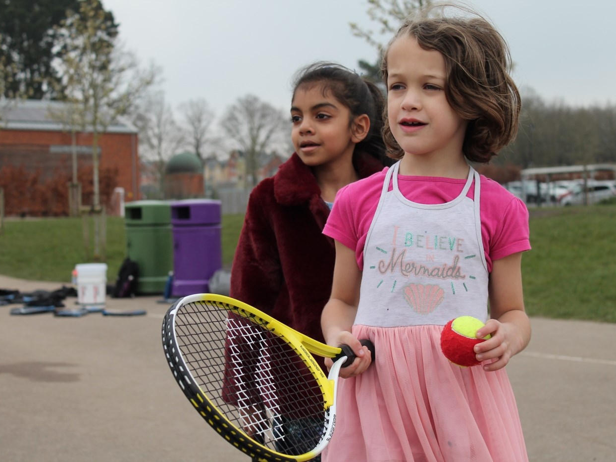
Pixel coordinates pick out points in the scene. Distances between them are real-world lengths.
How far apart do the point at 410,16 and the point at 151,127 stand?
180 feet

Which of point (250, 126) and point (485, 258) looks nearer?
point (485, 258)

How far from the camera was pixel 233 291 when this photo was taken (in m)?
3.07

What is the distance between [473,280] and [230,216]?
2589 cm

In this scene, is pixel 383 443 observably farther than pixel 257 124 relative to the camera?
No

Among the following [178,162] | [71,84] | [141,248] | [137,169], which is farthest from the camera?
[137,169]

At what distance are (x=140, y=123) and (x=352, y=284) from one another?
178ft

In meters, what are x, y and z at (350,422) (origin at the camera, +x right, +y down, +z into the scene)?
(0.11, 0.48, 1.92)

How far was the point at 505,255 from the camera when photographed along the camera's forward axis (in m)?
1.89

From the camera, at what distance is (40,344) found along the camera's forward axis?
25.2ft

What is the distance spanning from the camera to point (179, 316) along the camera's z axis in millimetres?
1761

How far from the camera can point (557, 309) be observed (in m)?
9.15

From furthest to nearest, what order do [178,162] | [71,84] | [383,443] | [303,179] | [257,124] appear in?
1. [257,124]
2. [178,162]
3. [71,84]
4. [303,179]
5. [383,443]

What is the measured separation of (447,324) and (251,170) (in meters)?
53.1

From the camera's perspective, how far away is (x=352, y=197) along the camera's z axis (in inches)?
80.6

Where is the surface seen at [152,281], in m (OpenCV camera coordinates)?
(-2.37, 0.77, 11.53)

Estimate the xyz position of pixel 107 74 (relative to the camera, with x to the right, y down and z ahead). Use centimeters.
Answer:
(-541, -424, 2044)

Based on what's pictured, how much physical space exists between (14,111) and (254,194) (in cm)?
4350

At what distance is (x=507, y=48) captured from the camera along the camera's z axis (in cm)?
206

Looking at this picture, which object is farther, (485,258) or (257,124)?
(257,124)

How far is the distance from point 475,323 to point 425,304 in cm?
19

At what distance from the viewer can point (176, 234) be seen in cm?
1079

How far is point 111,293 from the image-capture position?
11.5m
